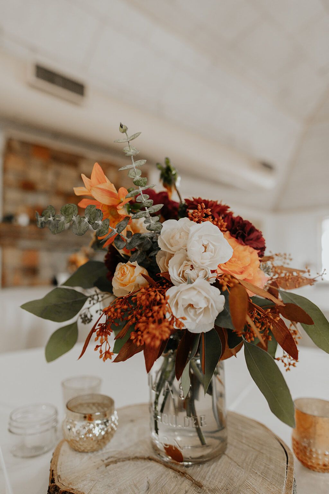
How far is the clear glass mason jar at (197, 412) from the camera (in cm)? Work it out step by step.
Edges: (174, 351), (174, 463)
True span ≈ 19.2 cm
Apparent span = 463 - 351 = 112 px
Focal length ≈ 340 px
Depth = focal length × true span / apparent span = 340 × 19.2 / 112 = 58.3 cm
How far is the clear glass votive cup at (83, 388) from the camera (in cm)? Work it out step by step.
Edges: (62, 394), (101, 379)
True span ≈ 10.0 cm
Apparent span = √((101 - 62)² + (394 - 379)²) = 42 px
Depth = focal length × true span / apparent span = 340 × 10.0 / 42 = 81.0 cm
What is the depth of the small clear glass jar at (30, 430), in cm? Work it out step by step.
Edges: (33, 404), (32, 457)
True span ≈ 10.7 cm
Apparent span = √((33 - 32)² + (457 - 404)²) = 53 px
Depth = focal length × true span / apparent span = 340 × 10.7 / 53 = 68.6 cm
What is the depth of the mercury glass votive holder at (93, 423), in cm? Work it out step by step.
Edges: (90, 393), (90, 452)
True span ≈ 10.5 cm
Apparent span = 452 - 393 = 59 px
Depth = focal length × true span / apparent span = 340 × 10.5 / 59 = 60.5 cm
